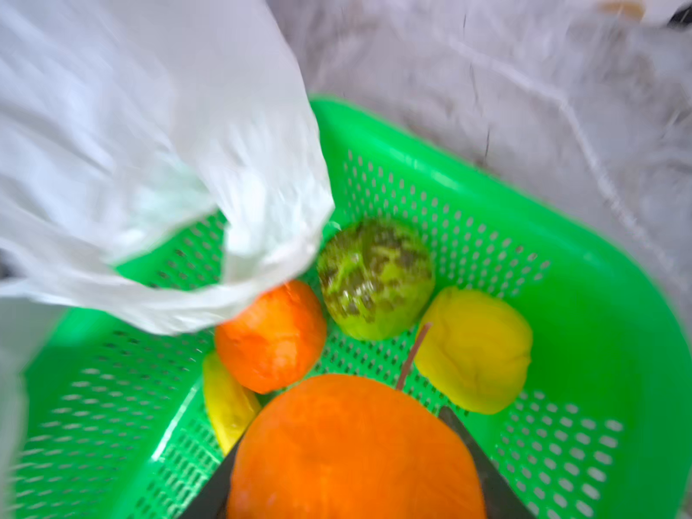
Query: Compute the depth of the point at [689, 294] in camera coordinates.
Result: Maybe 8.3 inches.
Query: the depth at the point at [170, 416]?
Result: Somewhere near 8.7 inches.
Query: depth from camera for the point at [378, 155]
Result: It's roughly 6.7 inches from the lens.
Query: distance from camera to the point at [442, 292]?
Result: Its depth is about 6.9 inches.
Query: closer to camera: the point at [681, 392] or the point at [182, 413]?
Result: The point at [681, 392] is nearer.
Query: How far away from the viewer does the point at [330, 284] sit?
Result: I'd estimate 7.1 inches.
